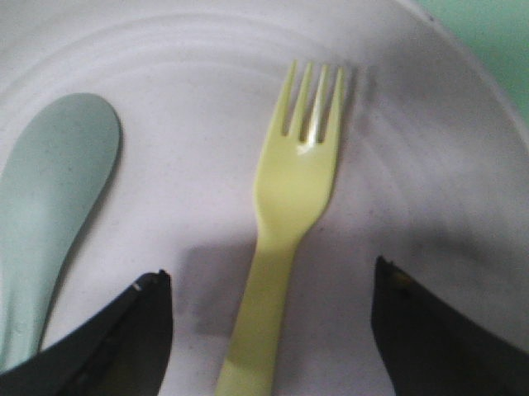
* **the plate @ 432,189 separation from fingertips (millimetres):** 63
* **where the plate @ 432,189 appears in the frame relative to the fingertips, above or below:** above
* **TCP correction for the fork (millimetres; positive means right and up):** (7, 23)
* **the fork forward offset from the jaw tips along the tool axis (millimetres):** 28
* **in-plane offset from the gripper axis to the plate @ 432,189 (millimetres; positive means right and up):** (52, 24)
